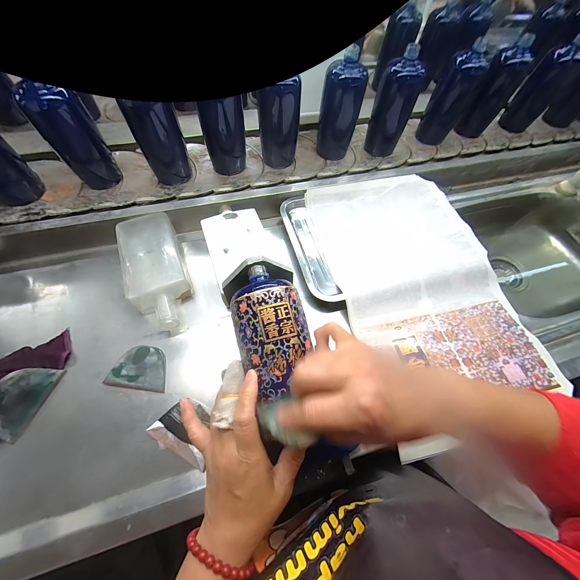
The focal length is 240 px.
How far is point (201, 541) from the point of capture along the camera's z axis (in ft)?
0.718

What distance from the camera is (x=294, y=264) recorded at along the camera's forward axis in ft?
1.450

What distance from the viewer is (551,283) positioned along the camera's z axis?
0.623m

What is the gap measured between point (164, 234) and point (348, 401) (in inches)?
16.38

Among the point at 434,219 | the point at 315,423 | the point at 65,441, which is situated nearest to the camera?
the point at 315,423

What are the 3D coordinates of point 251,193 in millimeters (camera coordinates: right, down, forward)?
(-82, -202, 515)

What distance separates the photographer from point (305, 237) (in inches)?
19.29

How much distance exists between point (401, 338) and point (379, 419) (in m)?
0.250

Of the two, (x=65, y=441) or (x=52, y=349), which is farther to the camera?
(x=52, y=349)

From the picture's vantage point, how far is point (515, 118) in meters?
0.687

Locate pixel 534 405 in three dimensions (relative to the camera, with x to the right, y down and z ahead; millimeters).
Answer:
(206, 97, 206)

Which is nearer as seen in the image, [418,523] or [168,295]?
[418,523]

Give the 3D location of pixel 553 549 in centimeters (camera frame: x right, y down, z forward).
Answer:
(18.7, 18.5, 17.4)

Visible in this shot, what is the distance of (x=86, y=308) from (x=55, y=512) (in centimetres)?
26.5

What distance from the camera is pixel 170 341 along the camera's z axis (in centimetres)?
38.4

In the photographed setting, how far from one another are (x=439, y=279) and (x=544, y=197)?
0.479 meters

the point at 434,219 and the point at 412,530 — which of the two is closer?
the point at 412,530

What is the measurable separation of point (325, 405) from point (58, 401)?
0.382 metres

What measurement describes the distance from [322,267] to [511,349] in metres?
0.322

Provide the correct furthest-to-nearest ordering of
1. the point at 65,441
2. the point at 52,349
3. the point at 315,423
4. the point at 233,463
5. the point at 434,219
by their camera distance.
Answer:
the point at 434,219 → the point at 52,349 → the point at 65,441 → the point at 233,463 → the point at 315,423

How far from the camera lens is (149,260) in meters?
0.400

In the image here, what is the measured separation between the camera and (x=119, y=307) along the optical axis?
413 millimetres

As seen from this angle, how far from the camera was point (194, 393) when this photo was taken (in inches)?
13.72
